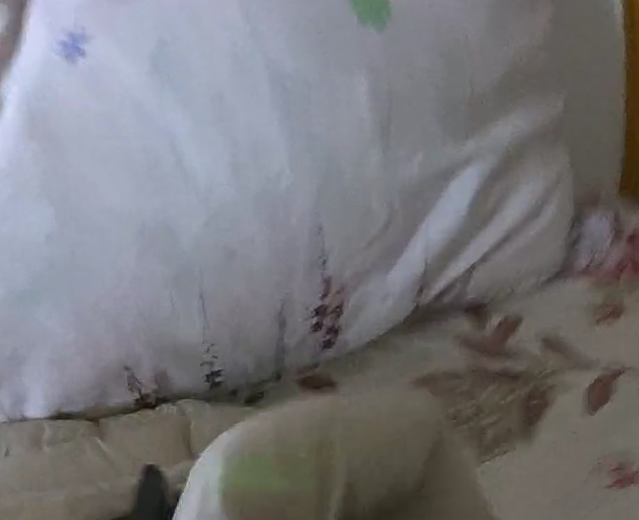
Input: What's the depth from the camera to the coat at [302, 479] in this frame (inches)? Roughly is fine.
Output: 3
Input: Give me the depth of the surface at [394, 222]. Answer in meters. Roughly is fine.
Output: 0.26
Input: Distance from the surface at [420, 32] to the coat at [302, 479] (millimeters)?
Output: 234
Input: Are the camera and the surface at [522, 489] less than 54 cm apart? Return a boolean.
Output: True
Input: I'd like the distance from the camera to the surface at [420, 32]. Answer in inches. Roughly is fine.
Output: 10
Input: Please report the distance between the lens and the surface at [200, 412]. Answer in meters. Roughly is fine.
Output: 0.25
